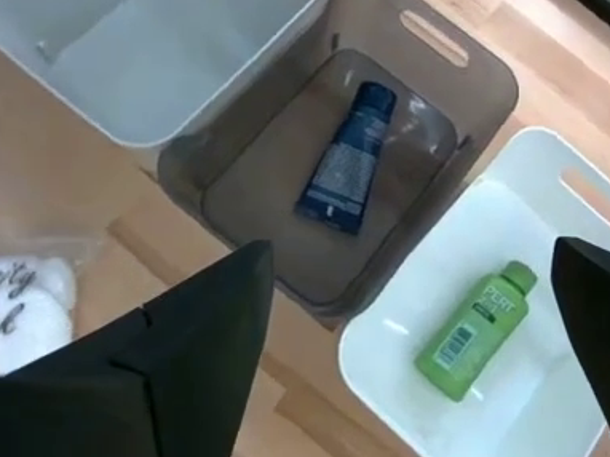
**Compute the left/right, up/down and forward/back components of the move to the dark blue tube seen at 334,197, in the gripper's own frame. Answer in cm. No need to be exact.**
Move the gripper 4 centimetres to the left, 8 centimetres down and 23 centimetres forward.

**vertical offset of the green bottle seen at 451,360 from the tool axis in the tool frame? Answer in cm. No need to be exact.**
The up/down offset of the green bottle seen at 451,360 from the tool axis, in the end effector's frame, is 16 centimetres down.

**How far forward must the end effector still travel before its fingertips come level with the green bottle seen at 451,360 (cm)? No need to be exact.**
Looks like 17 centimetres.

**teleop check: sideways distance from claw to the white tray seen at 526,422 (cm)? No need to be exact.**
That's 9 centimetres to the right.

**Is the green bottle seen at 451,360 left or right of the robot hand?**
Right, as far as I can tell.

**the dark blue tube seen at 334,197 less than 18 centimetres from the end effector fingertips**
No.

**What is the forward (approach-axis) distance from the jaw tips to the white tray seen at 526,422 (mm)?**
I'd say 163 millimetres.

